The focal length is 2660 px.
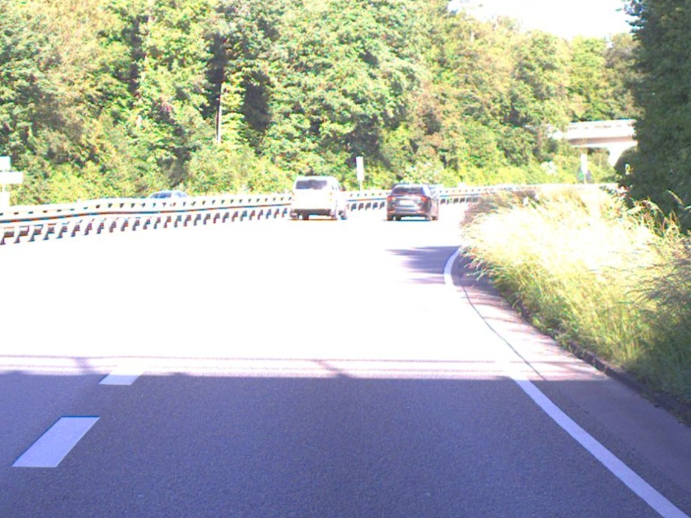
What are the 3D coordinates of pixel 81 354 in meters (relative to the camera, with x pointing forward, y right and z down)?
(23.27, -2.32, 0.84)

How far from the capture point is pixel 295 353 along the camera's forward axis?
2386 cm

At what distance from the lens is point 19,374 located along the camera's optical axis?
20950 mm

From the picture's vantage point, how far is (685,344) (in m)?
19.2

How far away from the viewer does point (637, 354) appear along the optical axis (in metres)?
22.3

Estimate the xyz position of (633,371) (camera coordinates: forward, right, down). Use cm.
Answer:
(2176, 235, 91)

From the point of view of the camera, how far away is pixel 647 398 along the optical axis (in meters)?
19.3

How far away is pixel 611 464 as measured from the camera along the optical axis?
1486 cm

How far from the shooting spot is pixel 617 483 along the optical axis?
1393 cm

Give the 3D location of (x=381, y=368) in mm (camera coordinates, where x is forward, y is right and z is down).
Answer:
(22227, 298, 910)

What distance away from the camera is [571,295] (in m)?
30.1

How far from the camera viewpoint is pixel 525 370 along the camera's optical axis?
73.4 feet
